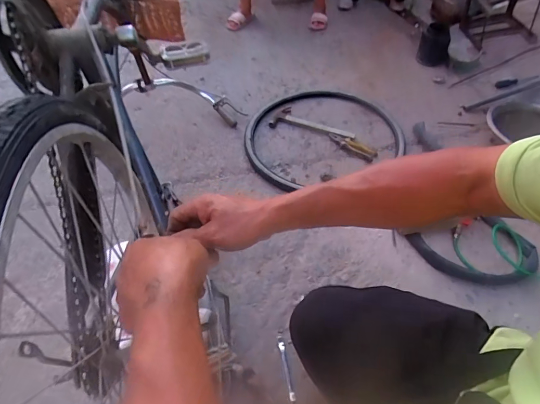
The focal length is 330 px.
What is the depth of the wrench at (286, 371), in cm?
70.9
